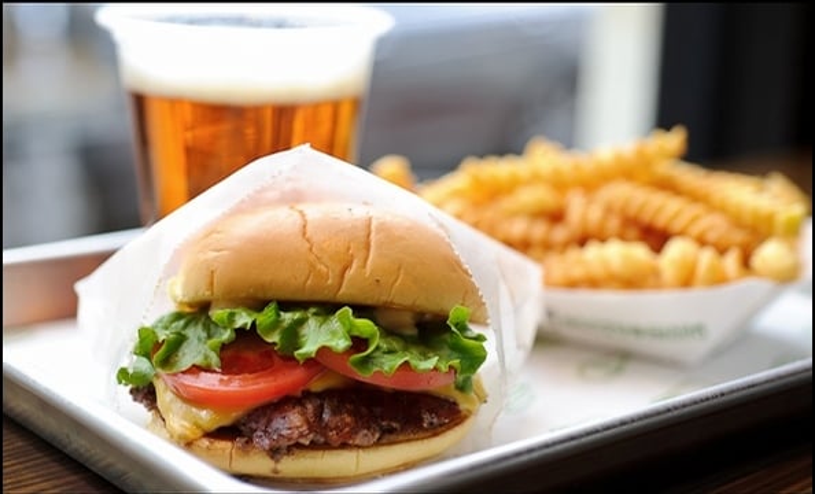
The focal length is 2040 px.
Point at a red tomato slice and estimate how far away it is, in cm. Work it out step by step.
Position in the image: (244, 376)
Edge pixels: (169, 386), (323, 367)
Span in the image = √((323 − 169)² + (386 − 367)²) = 155 px
Physical span ≈ 4.6 cm
Distance from the camera = focal length × physical span / span in the image = 2040 × 4.6 / 155 = 60.5 cm
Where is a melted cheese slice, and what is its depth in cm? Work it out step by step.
Position in the image: (210, 417)
Edge pixels: (163, 415), (482, 387)
Span in the image = √((482 − 163)² + (415 − 387)²) = 320 px
Physical span ≈ 9.5 cm
Distance from the camera = focal length × physical span / span in the image = 2040 × 9.5 / 320 = 60.6 cm
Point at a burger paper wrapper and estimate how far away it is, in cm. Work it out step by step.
Position in the image: (303, 181)
Edge pixels: (81, 280), (538, 280)
Span in the image = 538 − 81 = 457 px
Physical span ≈ 14.8 cm
Distance from the camera = focal length × physical span / span in the image = 2040 × 14.8 / 457 = 66.1 cm
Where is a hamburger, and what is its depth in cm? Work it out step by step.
Position in the image: (314, 343)
Edge pixels: (120, 368), (485, 321)
Span in the image = √((485 − 120)² + (368 − 321)²) = 368 px
Physical span ≈ 11.1 cm
Distance from the camera = focal length × physical span / span in the image = 2040 × 11.1 / 368 = 61.5 cm
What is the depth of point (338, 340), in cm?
59.8
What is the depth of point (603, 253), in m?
0.755
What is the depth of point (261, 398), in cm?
60.3
